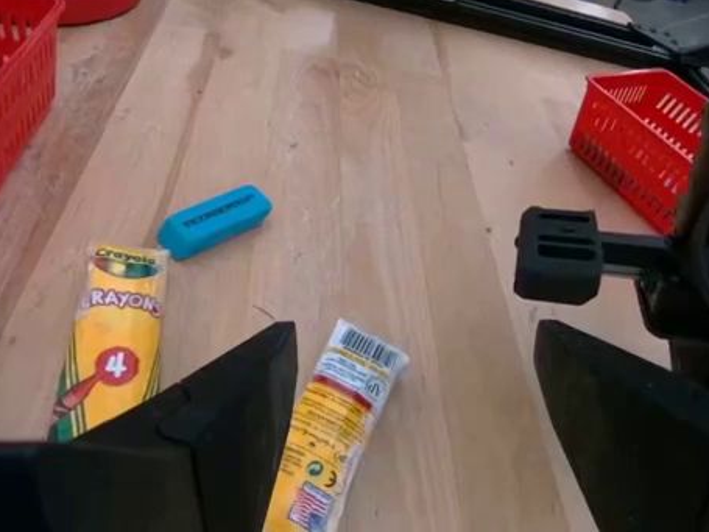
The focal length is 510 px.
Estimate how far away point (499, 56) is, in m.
0.499
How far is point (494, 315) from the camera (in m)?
0.273
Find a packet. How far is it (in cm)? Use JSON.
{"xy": [332, 415], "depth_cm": 19.3}
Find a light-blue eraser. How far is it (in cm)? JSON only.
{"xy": [212, 219], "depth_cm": 25.4}
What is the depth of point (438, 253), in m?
0.295
